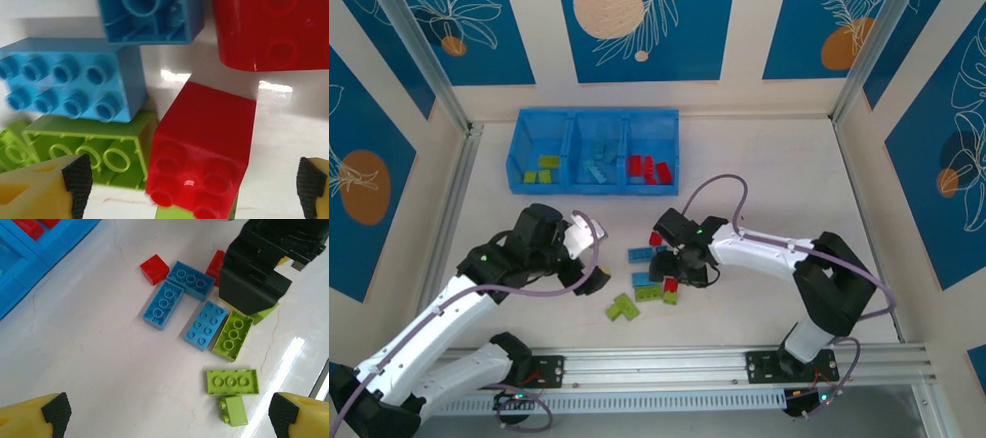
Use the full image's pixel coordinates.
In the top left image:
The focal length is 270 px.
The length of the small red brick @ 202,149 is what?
4.7 cm
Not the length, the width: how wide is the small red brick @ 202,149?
3.1 cm
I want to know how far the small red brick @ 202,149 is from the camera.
8.5 cm
